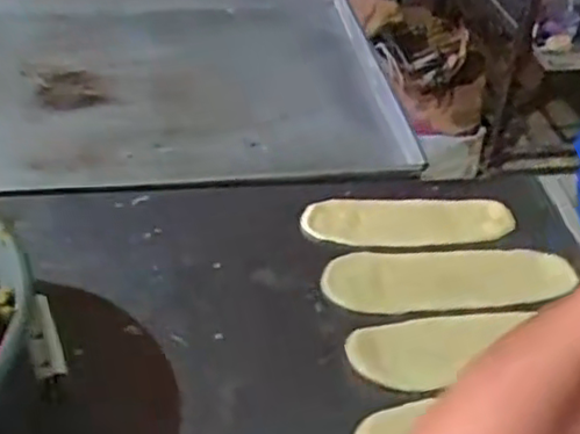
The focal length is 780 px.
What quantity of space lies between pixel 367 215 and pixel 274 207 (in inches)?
3.31

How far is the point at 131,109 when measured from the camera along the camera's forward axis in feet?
2.953

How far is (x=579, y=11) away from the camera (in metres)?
2.041

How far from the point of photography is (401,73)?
2078mm

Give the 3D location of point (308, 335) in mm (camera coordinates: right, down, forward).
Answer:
(14, 91, 601)

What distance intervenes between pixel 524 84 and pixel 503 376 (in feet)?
6.794

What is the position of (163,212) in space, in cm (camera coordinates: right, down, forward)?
(-11.2, -0.4, 70.4)

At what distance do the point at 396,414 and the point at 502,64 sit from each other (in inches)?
74.57

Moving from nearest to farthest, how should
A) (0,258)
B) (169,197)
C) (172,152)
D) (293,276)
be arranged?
1. (0,258)
2. (293,276)
3. (169,197)
4. (172,152)

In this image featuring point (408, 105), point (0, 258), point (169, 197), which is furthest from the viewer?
point (408, 105)

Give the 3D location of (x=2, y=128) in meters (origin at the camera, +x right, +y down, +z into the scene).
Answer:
(-0.294, -0.091, 0.821)

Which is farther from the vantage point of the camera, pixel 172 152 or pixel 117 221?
pixel 172 152

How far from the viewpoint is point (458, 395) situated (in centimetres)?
35.0

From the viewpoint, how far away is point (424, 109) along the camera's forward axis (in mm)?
2114

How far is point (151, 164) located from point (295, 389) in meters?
0.325

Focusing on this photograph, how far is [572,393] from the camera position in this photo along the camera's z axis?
0.334 metres

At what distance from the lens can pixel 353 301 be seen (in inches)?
24.85

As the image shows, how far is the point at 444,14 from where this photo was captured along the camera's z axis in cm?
223.5

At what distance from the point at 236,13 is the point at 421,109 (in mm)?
1062

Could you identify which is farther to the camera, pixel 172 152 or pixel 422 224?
pixel 172 152

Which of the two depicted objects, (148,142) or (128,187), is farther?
(148,142)

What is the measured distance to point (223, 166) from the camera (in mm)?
756

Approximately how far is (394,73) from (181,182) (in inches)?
56.86
